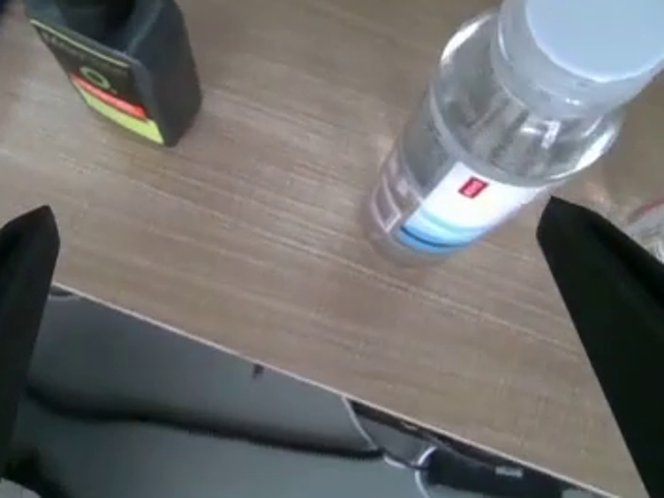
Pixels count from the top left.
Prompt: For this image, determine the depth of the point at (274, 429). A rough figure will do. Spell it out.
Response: one hundred seven centimetres

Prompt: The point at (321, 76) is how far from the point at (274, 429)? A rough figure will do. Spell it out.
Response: eighty-two centimetres

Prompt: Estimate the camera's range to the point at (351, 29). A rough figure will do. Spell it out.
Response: thirty-seven centimetres

